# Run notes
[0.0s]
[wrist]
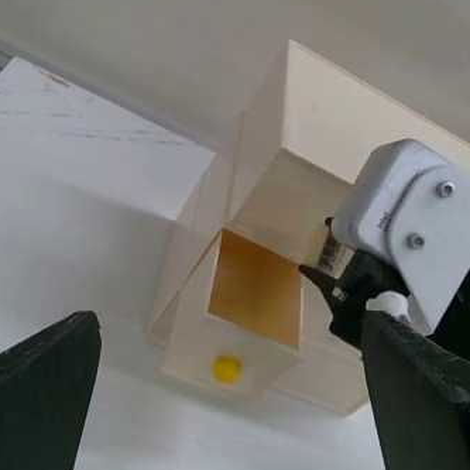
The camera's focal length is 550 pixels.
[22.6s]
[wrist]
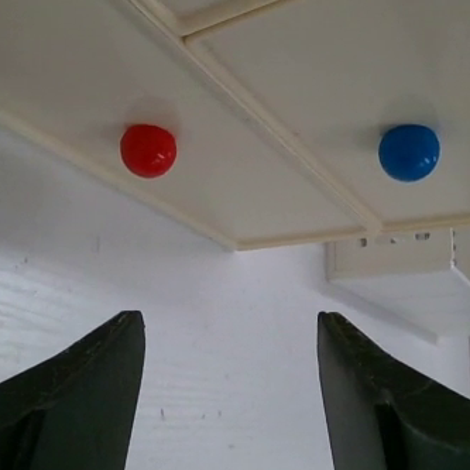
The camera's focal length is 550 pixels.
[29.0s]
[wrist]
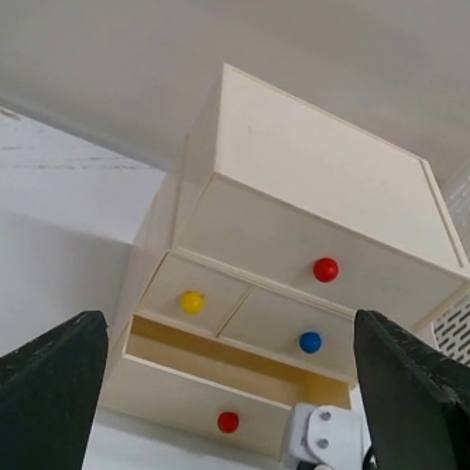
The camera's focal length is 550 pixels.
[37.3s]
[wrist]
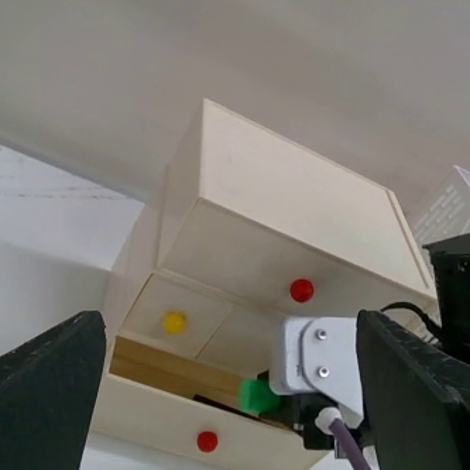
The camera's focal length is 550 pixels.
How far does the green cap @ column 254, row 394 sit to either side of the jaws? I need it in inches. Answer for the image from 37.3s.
0.4 right
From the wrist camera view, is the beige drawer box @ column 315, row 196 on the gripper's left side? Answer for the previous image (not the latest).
nope
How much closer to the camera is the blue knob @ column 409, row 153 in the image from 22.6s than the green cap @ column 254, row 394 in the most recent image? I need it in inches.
10.1
